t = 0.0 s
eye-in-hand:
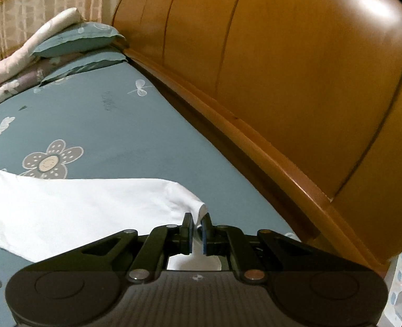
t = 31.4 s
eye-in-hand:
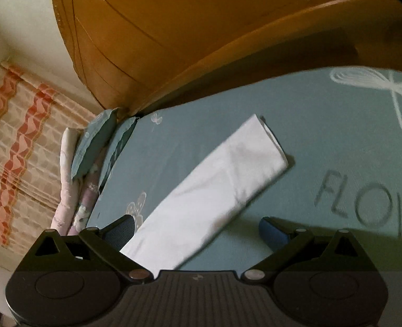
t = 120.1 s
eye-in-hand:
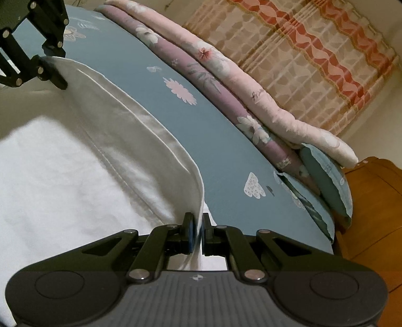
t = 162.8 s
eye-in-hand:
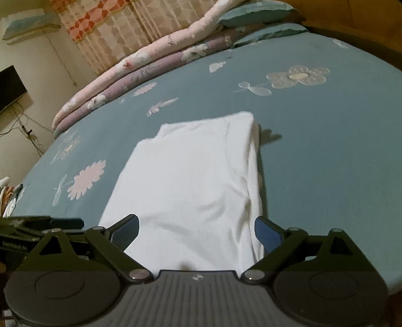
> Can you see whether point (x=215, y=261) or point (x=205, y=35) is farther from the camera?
point (x=205, y=35)
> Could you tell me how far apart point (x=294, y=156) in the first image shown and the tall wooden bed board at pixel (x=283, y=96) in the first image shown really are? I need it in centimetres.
7.9
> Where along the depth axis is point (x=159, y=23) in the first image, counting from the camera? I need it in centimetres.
46.5
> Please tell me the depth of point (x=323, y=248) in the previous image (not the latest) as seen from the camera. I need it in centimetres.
58.6
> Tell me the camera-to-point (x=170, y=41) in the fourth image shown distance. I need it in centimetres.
95.1
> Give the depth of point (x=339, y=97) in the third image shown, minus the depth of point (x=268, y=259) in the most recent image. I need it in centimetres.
165.5
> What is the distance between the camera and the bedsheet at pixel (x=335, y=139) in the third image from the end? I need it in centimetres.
13.7
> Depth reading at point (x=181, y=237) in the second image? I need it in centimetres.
21.0
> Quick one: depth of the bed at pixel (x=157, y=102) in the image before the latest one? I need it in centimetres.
46.4
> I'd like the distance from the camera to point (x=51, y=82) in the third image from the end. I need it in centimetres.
174.6
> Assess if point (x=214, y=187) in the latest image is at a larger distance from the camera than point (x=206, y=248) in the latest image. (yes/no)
Yes
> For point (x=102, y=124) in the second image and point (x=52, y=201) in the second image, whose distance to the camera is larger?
point (x=52, y=201) in the second image
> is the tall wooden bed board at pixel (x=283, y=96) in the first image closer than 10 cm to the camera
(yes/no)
No
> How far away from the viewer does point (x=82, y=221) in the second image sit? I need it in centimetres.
90.9
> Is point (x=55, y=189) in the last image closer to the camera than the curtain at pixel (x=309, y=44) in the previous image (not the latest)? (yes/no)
Yes
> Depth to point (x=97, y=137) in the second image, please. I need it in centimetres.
88.6
